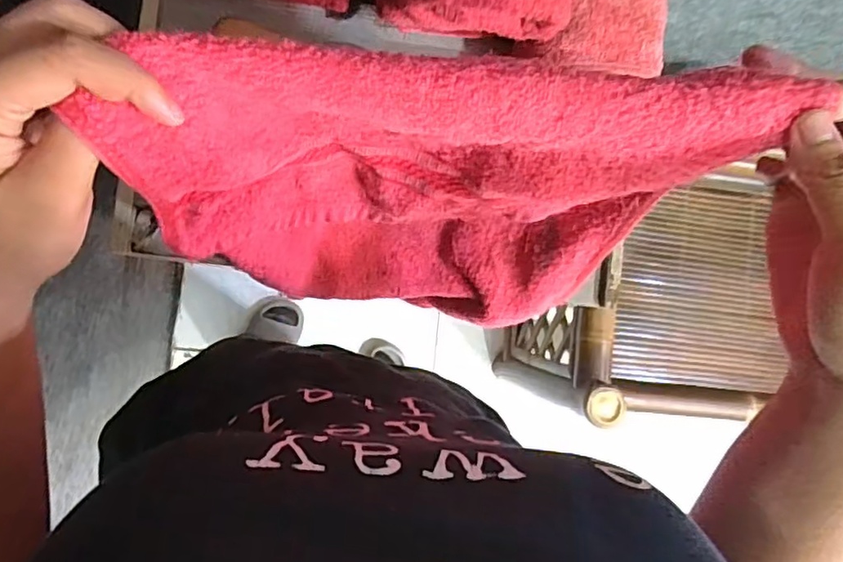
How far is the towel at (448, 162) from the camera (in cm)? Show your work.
Opposite edges: (55, 105), (770, 148)
Actual size ≈ 40.9 cm
Apparent size = sqrt((770 - 55)^2 + (148 - 105)^2) = 716 px
Focal length ≈ 590 px
Distance from the camera = focal length * actual size / apparent size = 590 * 40.9 / 716 = 33.7 cm
